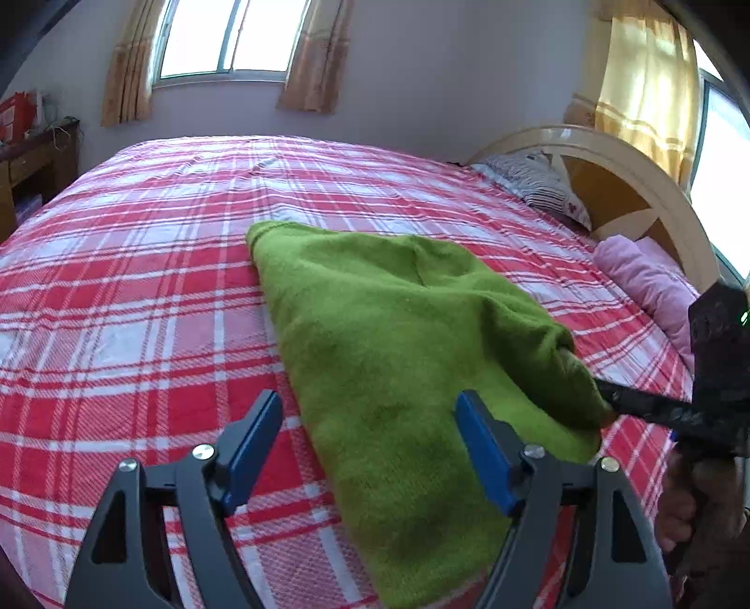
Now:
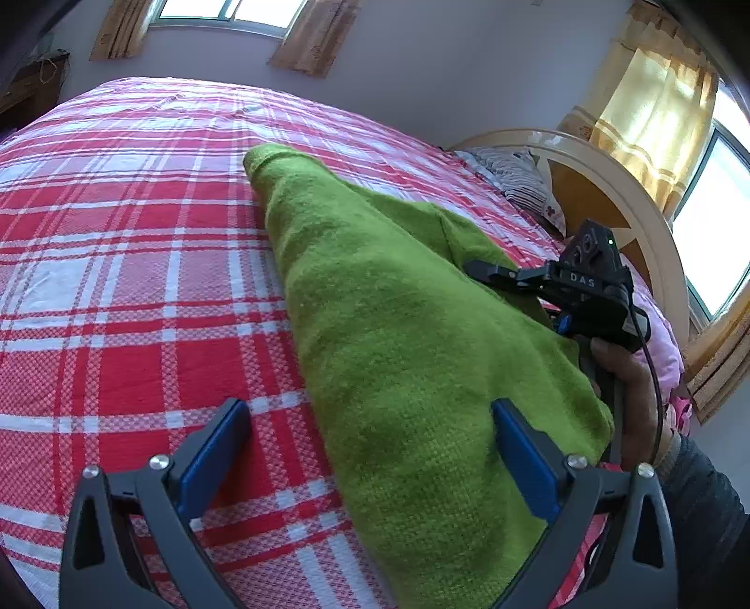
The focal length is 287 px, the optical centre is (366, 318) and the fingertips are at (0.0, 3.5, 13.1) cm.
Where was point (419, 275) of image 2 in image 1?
[390, 315]
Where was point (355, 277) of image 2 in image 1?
[334, 327]
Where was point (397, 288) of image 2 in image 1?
[370, 330]
